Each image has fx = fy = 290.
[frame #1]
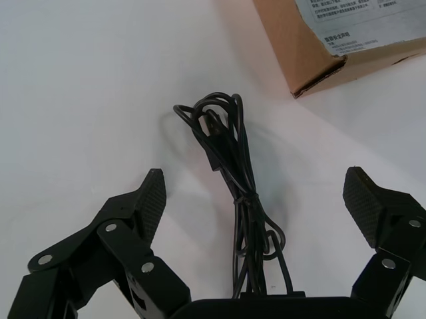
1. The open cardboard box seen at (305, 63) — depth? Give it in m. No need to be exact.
0.16 m
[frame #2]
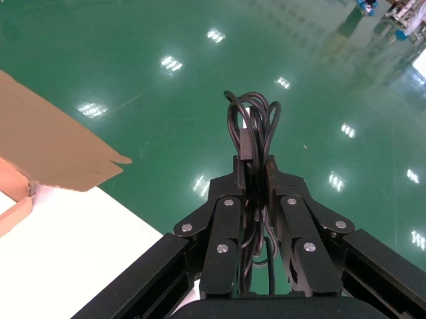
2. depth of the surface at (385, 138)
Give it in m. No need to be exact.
1.11 m
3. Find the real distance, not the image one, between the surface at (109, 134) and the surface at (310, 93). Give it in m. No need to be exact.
0.77 m
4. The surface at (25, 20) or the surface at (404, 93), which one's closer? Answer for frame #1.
the surface at (25, 20)
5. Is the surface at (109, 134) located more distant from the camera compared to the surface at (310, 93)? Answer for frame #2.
no
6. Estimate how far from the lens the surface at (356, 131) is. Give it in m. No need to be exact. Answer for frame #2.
1.04 m
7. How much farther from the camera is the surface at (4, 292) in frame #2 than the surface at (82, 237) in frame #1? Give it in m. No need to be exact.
0.24 m
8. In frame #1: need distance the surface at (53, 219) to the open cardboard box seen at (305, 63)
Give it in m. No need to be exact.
0.15 m
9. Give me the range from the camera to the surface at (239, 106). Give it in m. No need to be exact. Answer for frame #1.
0.17 m
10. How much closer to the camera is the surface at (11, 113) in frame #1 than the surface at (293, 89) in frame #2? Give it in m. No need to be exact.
0.86 m
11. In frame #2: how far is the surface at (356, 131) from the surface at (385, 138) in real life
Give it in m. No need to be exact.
0.17 m
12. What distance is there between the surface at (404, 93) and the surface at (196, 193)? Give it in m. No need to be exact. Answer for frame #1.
0.19 m
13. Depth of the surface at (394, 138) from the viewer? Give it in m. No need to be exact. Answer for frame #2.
1.15 m
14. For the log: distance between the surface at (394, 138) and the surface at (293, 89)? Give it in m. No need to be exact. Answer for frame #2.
0.52 m
